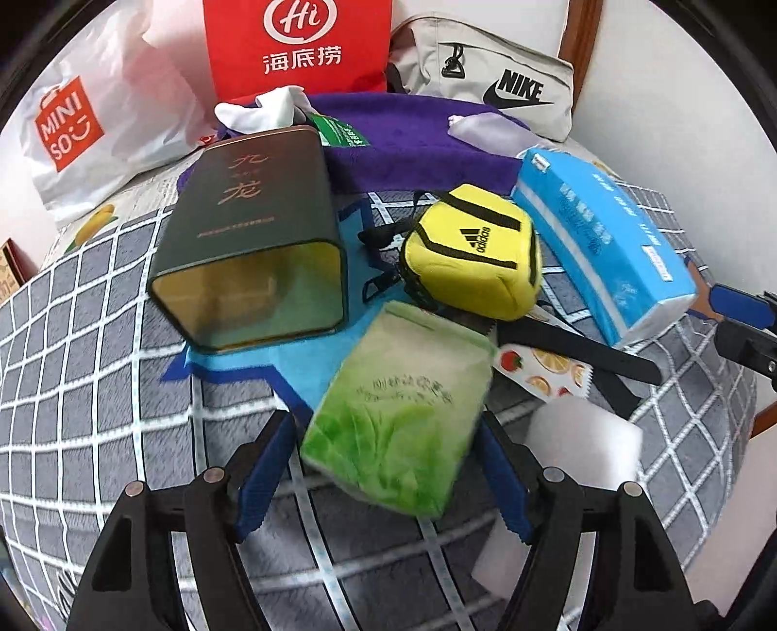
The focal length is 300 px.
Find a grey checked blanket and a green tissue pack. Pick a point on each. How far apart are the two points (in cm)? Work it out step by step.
Grey checked blanket: pixel (376, 583), depth ≈ 8.7 cm
Green tissue pack: pixel (392, 425), depth ≈ 9.8 cm
Gap in the image plane ≈ 6.6 cm
Depth gap = 9.8 - 8.7 = 1.1 cm
Straight-line distance = √(gap in the image plane² + depth gap²) = √(6.6² + 1.1²) = 6.7 cm
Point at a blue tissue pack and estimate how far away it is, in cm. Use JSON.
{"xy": [635, 286], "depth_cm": 12.1}
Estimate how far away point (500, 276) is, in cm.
12.3
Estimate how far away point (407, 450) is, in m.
0.093
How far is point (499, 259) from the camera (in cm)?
15.1
